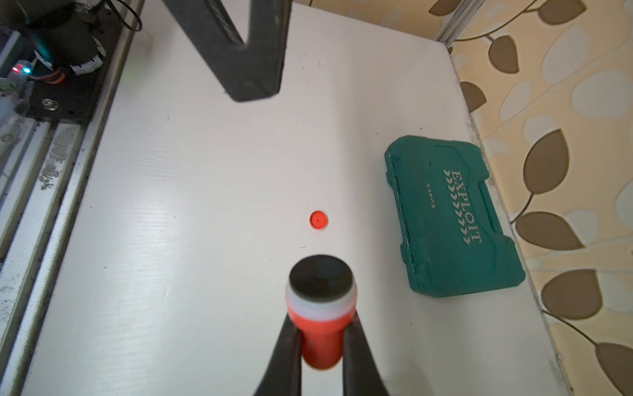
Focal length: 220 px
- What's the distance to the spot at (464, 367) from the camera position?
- Measured from the camera, the spot at (464, 367) is 32.7 centimeters away.
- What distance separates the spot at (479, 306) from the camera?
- By my estimate, the spot at (479, 306) is 37.1 centimeters from the camera.
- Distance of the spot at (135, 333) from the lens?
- Measured from the camera, the spot at (135, 333) is 24.2 centimeters away.
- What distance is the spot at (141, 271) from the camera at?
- The distance from the camera to the spot at (141, 271) comes out to 26.2 centimeters.
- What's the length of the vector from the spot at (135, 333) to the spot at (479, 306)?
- The actual distance between the spot at (135, 333) and the spot at (479, 306) is close to 48.8 centimeters.
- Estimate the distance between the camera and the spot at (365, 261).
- The estimated depth of the spot at (365, 261) from the camera is 34.2 centimeters.
